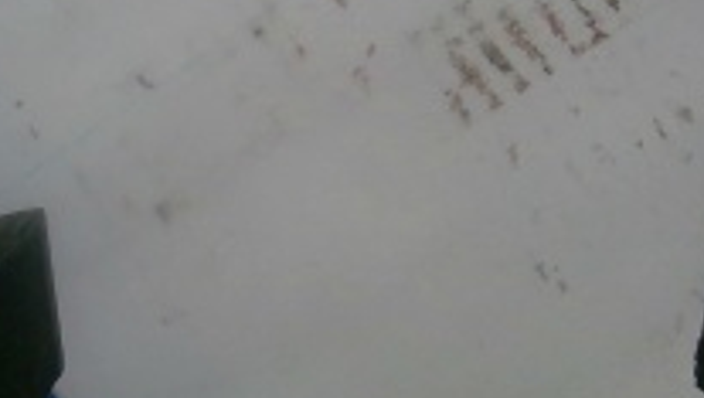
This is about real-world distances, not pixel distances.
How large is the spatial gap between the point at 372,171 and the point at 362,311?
0.175 ft

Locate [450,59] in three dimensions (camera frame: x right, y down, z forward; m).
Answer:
(0.035, -0.051, 0.272)

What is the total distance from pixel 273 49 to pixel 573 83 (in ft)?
0.360

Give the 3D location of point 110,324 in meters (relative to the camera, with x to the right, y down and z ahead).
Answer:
(-0.095, 0.049, 0.283)

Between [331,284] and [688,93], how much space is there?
0.148 m

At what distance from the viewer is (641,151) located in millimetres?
277

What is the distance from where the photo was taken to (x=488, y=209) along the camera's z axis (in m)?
0.279

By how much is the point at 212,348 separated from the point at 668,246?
176 mm

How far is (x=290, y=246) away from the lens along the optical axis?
280 mm

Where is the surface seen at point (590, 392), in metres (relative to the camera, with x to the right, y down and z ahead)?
(0.090, 0.074, 0.287)

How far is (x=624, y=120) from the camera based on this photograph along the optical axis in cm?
27.5

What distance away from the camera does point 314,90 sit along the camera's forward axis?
27.3 centimetres

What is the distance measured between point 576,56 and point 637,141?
38 mm

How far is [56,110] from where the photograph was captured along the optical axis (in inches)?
10.79

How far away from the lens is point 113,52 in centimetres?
27.2

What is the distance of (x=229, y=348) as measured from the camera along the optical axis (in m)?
0.284

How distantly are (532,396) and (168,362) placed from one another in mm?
141

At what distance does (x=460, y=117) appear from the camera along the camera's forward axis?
0.275 m
